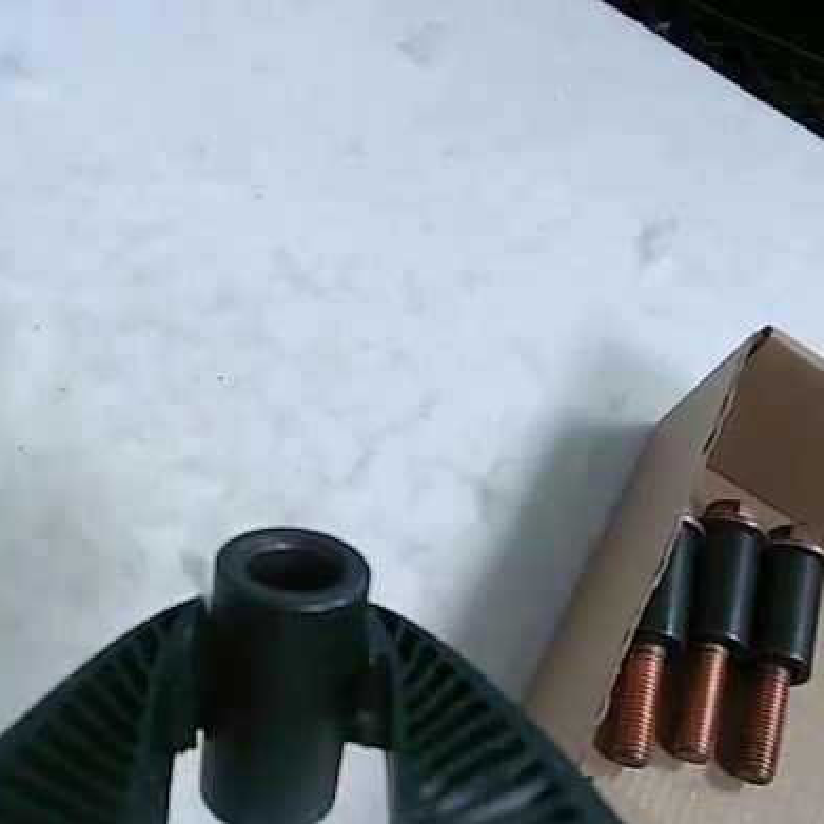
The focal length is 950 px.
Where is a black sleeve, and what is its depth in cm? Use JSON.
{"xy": [285, 677], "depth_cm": 12.0}
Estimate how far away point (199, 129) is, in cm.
29.8
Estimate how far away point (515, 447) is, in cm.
27.0
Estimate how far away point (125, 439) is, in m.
0.235
